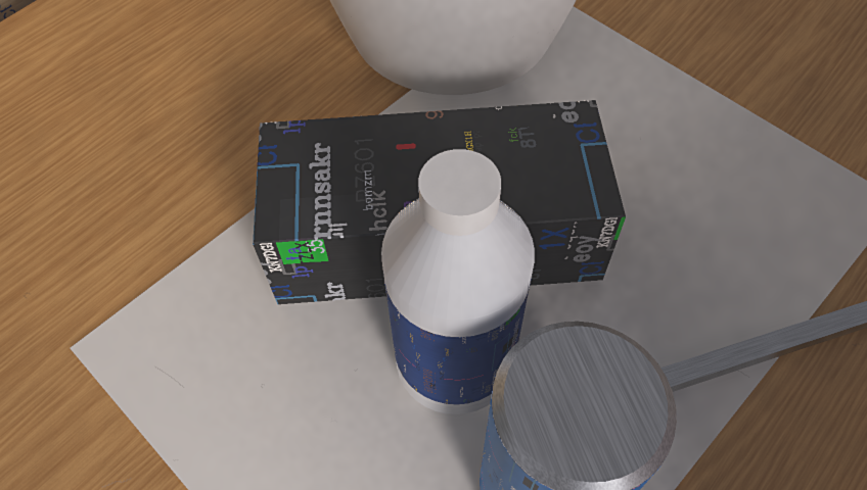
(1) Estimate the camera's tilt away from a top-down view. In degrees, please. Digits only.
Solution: 32
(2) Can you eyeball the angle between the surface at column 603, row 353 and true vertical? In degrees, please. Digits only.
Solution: 90
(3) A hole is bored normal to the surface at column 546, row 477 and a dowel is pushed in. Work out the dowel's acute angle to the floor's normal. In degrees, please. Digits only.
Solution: 45
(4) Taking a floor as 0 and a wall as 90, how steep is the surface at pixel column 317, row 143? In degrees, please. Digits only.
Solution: 0
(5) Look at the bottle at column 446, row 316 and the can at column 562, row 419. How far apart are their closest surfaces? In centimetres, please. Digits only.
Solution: 1.7
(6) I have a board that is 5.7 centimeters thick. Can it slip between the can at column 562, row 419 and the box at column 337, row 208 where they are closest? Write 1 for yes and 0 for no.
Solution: 1
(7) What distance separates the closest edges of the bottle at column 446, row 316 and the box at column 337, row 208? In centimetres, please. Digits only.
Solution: 0.8
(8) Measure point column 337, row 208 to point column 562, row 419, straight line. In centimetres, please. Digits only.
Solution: 16.9
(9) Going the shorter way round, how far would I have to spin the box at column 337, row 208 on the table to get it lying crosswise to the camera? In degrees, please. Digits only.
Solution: 5
